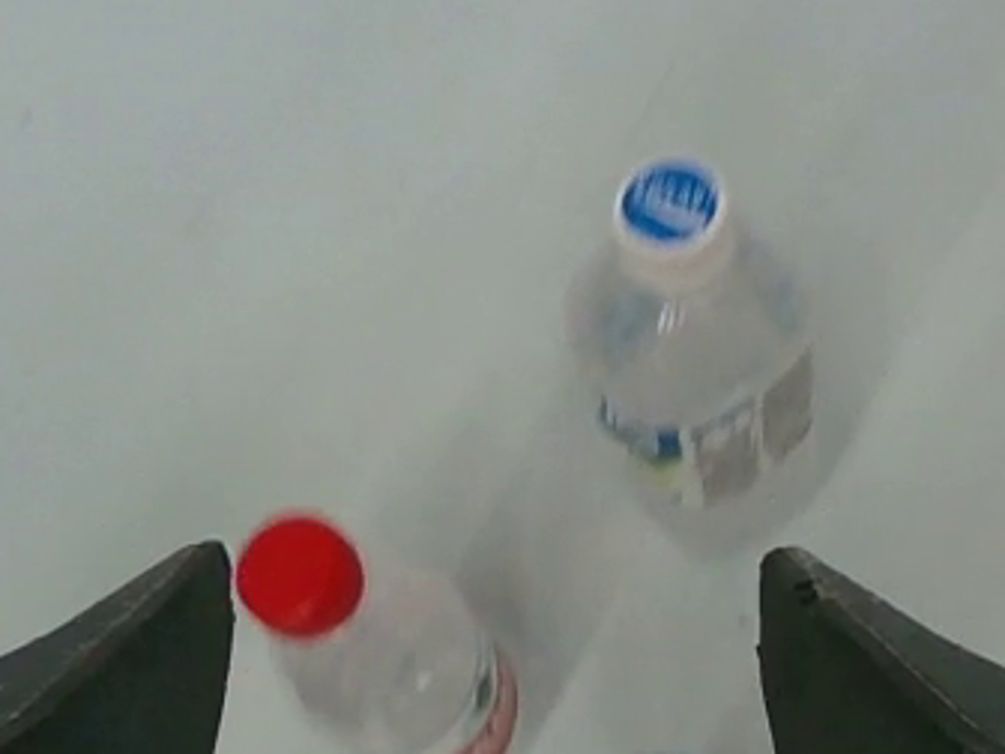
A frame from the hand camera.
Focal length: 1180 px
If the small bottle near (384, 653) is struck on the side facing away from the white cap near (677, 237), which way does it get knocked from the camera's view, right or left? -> Right.
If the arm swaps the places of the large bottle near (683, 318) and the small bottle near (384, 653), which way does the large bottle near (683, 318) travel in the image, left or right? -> Left.
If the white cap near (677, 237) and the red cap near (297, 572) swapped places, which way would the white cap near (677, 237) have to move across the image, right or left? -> Left.
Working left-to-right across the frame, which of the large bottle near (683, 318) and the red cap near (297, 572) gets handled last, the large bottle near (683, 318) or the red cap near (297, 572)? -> The large bottle.
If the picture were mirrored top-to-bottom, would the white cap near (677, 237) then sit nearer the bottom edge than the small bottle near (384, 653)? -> Yes.
